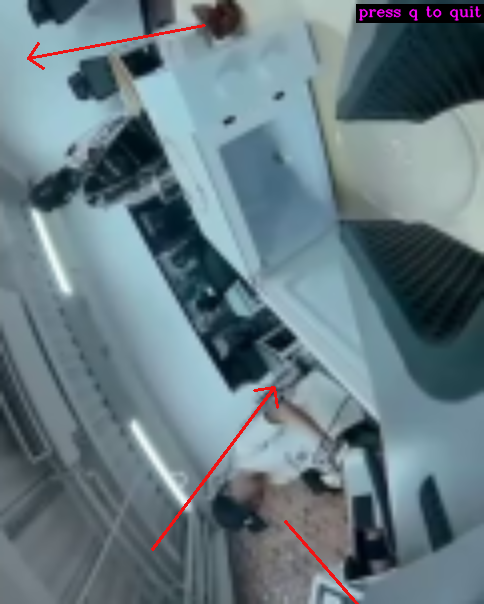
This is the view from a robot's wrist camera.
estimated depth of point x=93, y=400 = 3.71 m
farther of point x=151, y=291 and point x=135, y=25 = point x=151, y=291
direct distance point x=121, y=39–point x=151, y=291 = 3.35 m
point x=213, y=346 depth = 4.50 m
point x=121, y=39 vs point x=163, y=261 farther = point x=163, y=261
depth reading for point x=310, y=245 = 0.64 m
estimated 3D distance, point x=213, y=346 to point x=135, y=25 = 4.21 m
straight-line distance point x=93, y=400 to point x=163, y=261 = 2.07 m
